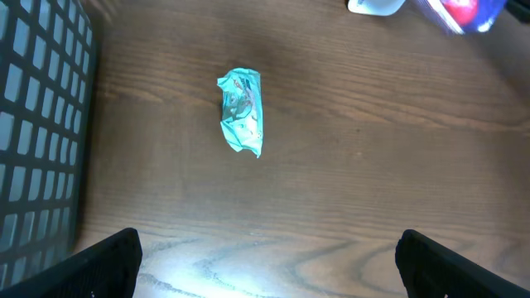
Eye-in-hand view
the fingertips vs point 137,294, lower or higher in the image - higher
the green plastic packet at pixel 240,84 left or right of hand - left
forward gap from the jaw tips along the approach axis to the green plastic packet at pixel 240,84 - 28.1 centimetres
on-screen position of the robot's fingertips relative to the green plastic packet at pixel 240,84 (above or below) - below
